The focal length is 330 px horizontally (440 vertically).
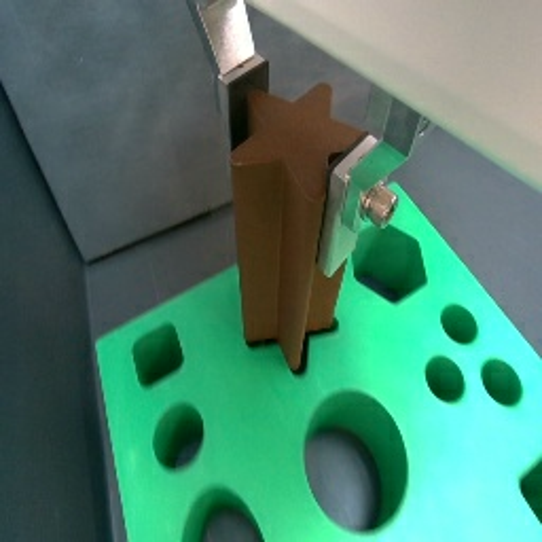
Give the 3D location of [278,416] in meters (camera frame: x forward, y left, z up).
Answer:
(0.178, -0.007, -0.057)

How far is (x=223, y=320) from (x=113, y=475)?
0.104m

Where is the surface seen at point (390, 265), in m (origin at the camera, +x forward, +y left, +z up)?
(0.258, -0.098, 0.004)

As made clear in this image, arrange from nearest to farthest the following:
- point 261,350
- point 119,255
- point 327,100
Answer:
1. point 327,100
2. point 261,350
3. point 119,255

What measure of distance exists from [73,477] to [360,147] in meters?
0.202

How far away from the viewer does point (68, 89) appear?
262 mm

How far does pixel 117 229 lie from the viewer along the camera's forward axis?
0.939 ft

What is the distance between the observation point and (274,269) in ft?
0.515

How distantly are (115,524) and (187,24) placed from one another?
284 millimetres

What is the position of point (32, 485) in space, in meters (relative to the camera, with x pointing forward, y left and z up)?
(0.162, 0.114, -0.079)

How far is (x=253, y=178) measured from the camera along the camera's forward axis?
0.125 metres

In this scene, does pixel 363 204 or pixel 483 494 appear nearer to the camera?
pixel 363 204

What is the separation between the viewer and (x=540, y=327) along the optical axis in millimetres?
254

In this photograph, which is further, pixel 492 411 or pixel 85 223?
pixel 85 223

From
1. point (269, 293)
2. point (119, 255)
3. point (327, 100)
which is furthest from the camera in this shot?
point (119, 255)

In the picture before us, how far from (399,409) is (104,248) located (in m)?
0.247

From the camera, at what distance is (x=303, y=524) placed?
15.4cm

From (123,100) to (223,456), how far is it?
22.7 centimetres

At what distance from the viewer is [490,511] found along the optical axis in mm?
155

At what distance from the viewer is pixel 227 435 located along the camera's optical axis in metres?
0.173

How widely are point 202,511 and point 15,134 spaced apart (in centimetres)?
25.7

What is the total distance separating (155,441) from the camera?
0.177 meters

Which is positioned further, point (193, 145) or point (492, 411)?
point (193, 145)
